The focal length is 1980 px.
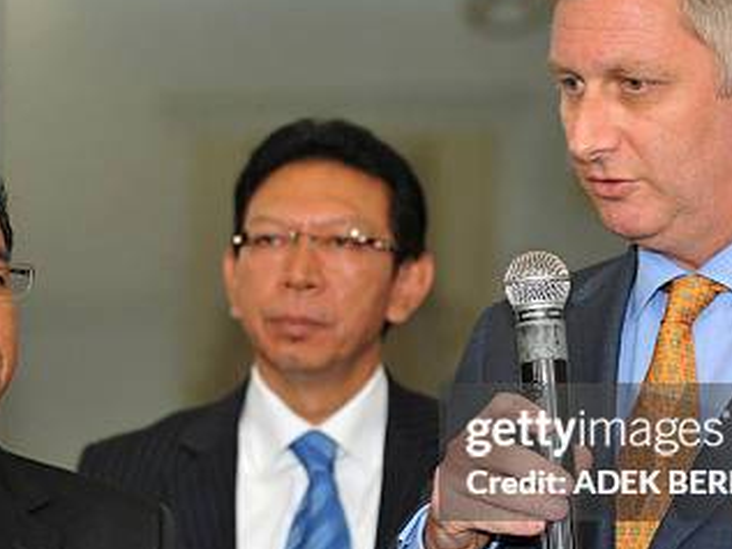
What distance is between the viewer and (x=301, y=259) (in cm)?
359

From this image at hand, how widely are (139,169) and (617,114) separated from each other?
4754 millimetres

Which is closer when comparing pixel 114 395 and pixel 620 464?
pixel 620 464

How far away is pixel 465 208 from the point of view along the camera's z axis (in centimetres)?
688

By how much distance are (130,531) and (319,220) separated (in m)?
1.11

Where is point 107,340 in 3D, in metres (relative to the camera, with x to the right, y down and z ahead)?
(-0.90, 0.23, 6.86)

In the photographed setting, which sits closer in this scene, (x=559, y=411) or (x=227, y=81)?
(x=559, y=411)

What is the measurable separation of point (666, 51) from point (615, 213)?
0.65ft

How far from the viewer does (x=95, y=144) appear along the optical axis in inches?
273

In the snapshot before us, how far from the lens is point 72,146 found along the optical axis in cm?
693

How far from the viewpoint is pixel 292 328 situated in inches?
140

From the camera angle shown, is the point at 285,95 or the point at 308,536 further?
the point at 285,95

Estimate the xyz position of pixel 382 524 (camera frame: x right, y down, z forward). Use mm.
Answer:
(28, 430, 3388)

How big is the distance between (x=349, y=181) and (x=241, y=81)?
133 inches

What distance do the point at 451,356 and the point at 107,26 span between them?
5.55 feet

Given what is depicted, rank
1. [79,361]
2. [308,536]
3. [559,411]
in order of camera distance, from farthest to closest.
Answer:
[79,361] → [308,536] → [559,411]

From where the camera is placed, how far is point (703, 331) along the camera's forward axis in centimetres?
235

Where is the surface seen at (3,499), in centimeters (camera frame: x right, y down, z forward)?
(-48, 30, 263)

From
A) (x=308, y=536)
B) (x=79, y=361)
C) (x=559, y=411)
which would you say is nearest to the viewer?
(x=559, y=411)

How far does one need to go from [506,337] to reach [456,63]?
4.67 metres

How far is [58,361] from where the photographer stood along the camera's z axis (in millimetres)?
6814

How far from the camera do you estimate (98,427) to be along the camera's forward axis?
22.4 feet

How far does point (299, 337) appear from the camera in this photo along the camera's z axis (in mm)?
3546
